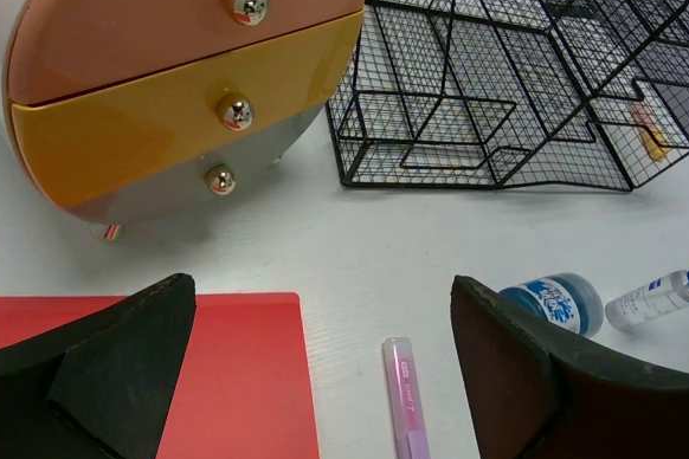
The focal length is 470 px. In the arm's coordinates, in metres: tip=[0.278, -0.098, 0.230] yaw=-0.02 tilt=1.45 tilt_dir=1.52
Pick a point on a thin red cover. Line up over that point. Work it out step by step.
Thin red cover: at (239, 453)
Where the gripper would land: (234, 413)
Error right in the picture ≈ 0.005 m
Error up in the picture ≈ -0.025 m
Picture right, in the arm's axes = (cos(yaw), sin(yaw)) = (cos(-0.02), sin(-0.02)) = (1.000, -0.020)
Picture up, in the arm's axes = (-sin(yaw), cos(yaw)) = (0.020, 1.000)
Move = error right * picture right + error up * picture up = 0.005 * (1.000, -0.020) + (-0.025) * (0.020, 1.000) = (0.005, -0.025) m
Goal = tip + move = (0.278, -0.098) + (0.005, -0.025) = (0.283, -0.123) m
Distance to move = sqrt(0.005^2 + (-0.025)^2) = 0.025 m
Lined up to begin with (within 0.02 m)? 0.025 >= 0.02, so no
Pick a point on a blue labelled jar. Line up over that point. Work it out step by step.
Blue labelled jar: at (562, 299)
Where the gripper would land: (234, 413)
Error right in the picture ≈ 0.252 m
Error up in the picture ≈ 0.097 m
Picture right, in the arm's axes = (cos(yaw), sin(yaw)) = (cos(-0.02), sin(-0.02)) = (1.000, -0.020)
Picture up, in the arm's axes = (-sin(yaw), cos(yaw)) = (0.020, 1.000)
Move = error right * picture right + error up * picture up = 0.252 * (1.000, -0.020) + 0.097 * (0.020, 1.000) = (0.254, 0.092) m
Goal = tip + move = (0.278, -0.098) + (0.254, 0.092) = (0.532, -0.006) m
Distance to move = sqrt(0.254^2 + 0.092^2) = 0.270 m
Lined up to begin with (within 0.02 m)? 0.270 >= 0.02, so no
